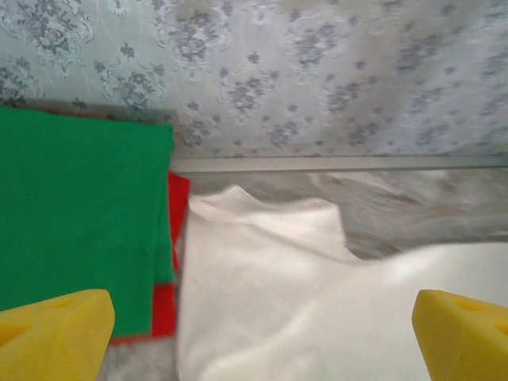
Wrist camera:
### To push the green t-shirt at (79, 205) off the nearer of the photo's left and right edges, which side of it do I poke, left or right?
right

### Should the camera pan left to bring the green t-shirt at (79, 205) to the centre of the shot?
yes

